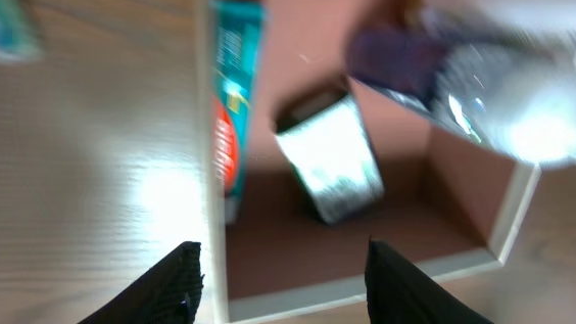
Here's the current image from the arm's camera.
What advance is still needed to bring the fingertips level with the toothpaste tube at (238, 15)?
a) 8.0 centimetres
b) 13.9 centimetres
b
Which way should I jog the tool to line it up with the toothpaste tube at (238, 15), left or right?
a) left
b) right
a
